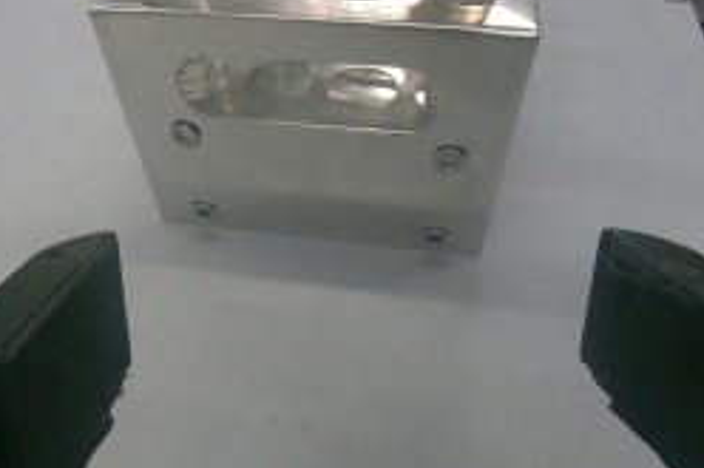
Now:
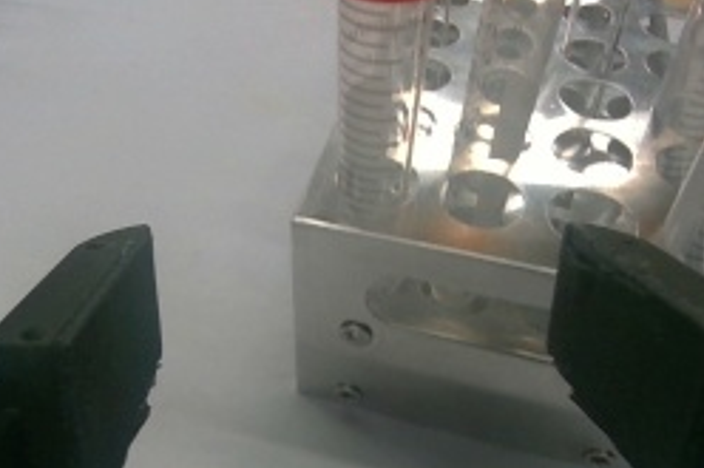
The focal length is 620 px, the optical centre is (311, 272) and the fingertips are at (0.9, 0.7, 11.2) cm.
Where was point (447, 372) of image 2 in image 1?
[277, 162]
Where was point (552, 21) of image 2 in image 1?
out of view
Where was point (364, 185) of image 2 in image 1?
out of view
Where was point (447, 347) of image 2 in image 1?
[269, 134]
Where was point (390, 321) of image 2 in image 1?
[210, 114]
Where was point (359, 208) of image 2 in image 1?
out of view
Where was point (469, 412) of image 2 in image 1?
[312, 207]
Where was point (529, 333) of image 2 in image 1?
[334, 97]
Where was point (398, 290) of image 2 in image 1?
[207, 74]
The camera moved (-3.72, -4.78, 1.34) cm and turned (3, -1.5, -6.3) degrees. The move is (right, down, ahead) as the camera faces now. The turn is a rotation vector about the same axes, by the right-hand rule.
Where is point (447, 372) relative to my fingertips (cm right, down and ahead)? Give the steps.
Match in image 1: (277, 162)
Lens distortion: small
With the camera's turn undone = (277, 162) rotated by (-3, 1.5, 6.3) degrees = (304, 193)
Disparity in y = 193 − 372 = -179 px
Pixels from centre = 193 − 272 = -79 px
Depth = (focal length × move down − pixels from centre × move ahead) ÷ disparity = (620 × (-4.78) − (-79) × 1.34) ÷ (-179) = (-2963.6 − (-105.86)) ÷ (-179) = -2857.74 ÷ (-179) = 16.0 cm
Right of the camera = (x − centre x) × depth ÷ focal length = (447 − 311) × 16.0 ÷ 620 = 3.5 cm
Down from the camera = (y − centre y) × depth ÷ focal length = (372 − 272) × 16.0 ÷ 620 = 2.6 cm
From the fingertips = (right, down, depth) − fingertips = (3.5, 2.6, 16.0) − (0.9, 0.7, 11.2) = (2.6, 1.9, 4.8) cm
Would the fingertips close on that exact spot? no
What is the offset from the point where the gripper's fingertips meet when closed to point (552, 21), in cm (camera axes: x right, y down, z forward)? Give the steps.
Match in image 1: out of view, so can't triangulate
Depth ≈ 12.4 cm
Right of the camera = (x − centre x) × depth ÷ focal length = (552 − 311) × 12.4 ÷ 620 = 4.8 cm
Down from the camera = (y − centre y) × depth ÷ focal length = (21 − 272) × 12.4 ÷ 620 = -5.0 cm
From the fingertips = (right, down, depth) − fingertips = (4.8, -5.0, 12.4) − (0.9, 0.7, 11.2) = (3.9, -5.7, 1.2) cm
Would the fingertips close on that exact spot? no
